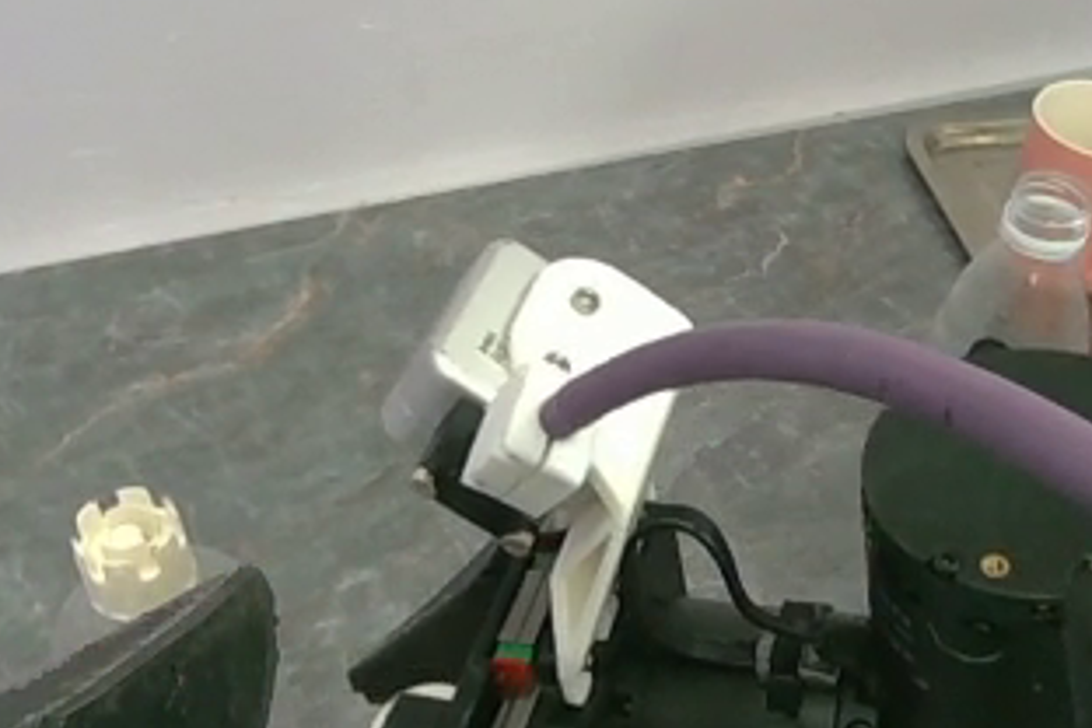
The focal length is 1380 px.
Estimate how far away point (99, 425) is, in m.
0.689
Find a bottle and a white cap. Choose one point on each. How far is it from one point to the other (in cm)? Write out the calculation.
Bottle: pixel (1027, 299), depth ~ 50.3 cm
White cap: pixel (131, 551), depth ~ 40.2 cm
Gap across the image ~ 30.0 cm
Depth gap = 50.3 - 40.2 = 10.1 cm
Distance = sqrt(gap across the image**2 + depth gap**2) = sqrt(30.0**2 + 10.1**2) = 31.7 cm
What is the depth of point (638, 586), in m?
0.291
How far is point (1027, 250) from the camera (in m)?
0.490
